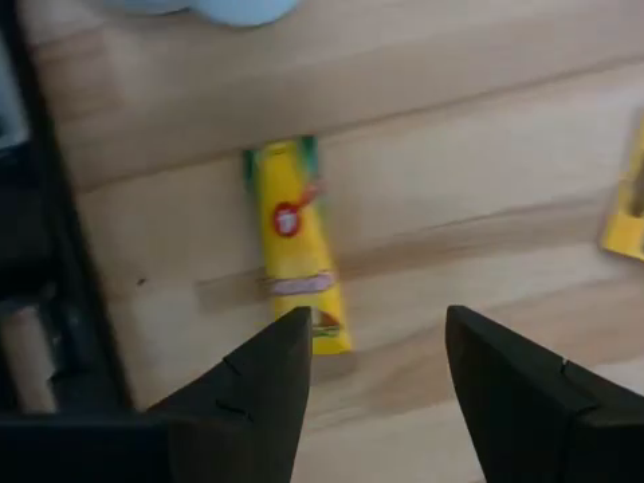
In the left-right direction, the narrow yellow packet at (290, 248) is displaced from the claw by 3.3 cm to the left.
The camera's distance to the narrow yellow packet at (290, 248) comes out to 18.7 cm.
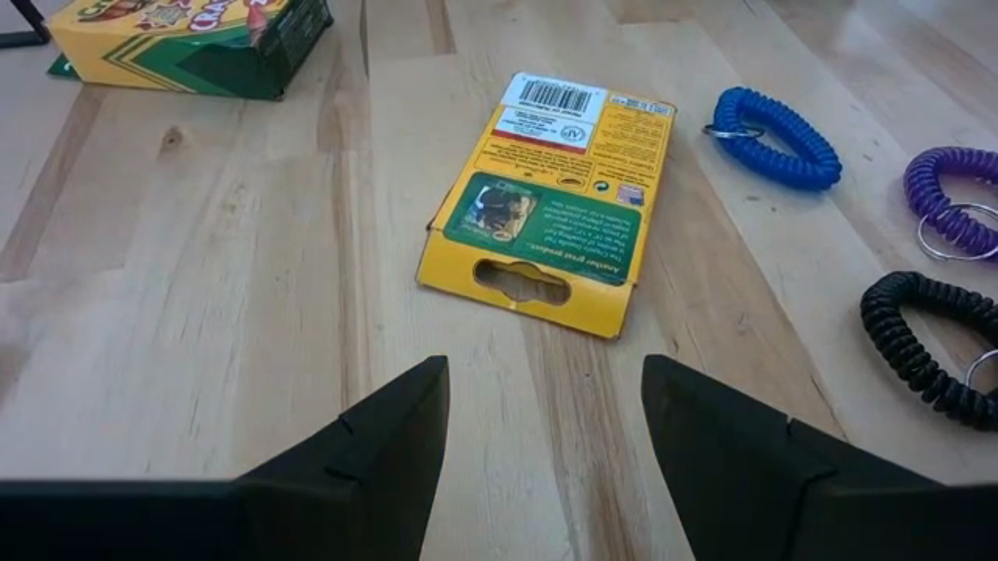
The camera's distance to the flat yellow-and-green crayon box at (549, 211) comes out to 17.5 cm.
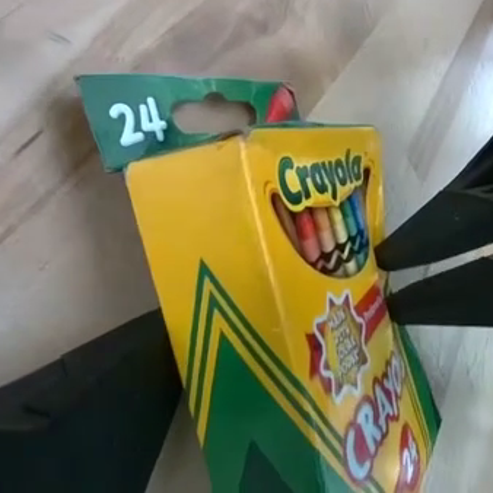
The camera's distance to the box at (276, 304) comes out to 8.0 cm.
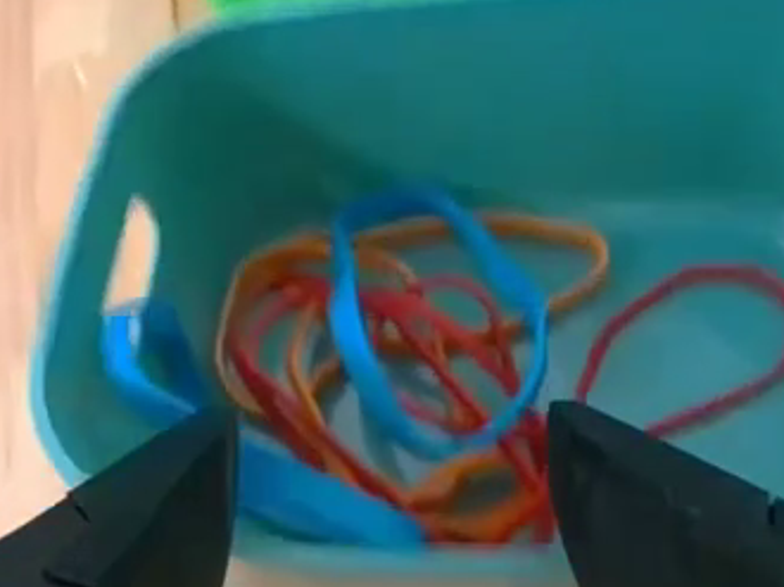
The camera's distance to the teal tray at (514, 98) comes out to 16.0 cm.
